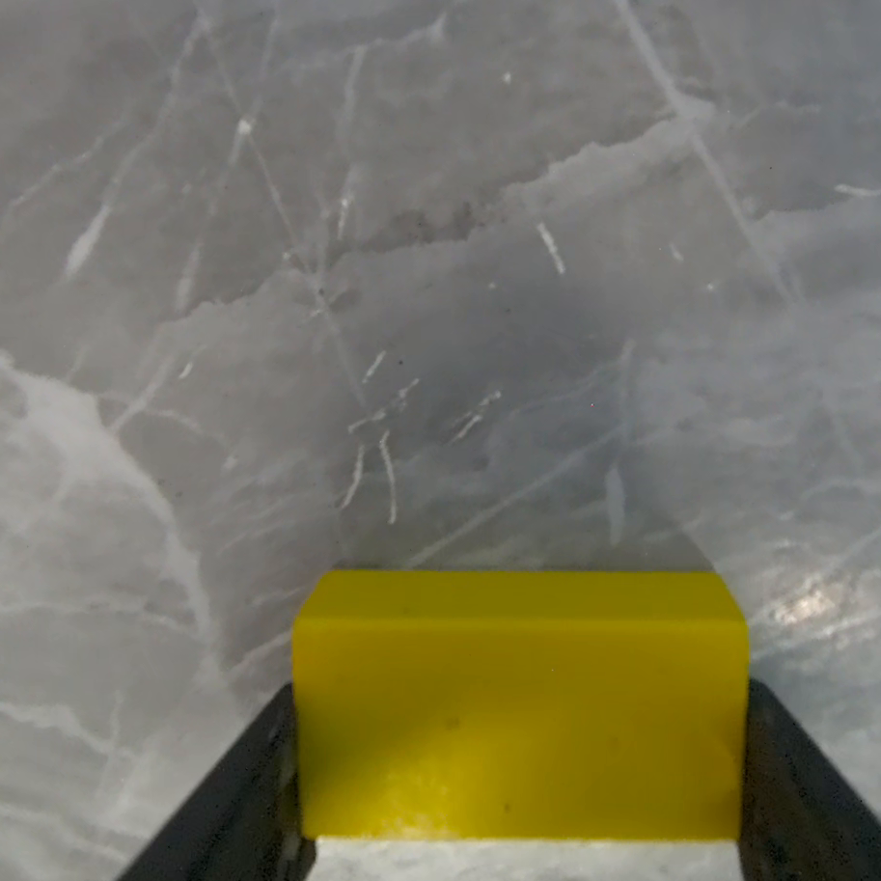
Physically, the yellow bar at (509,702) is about 2.3 inches in length.
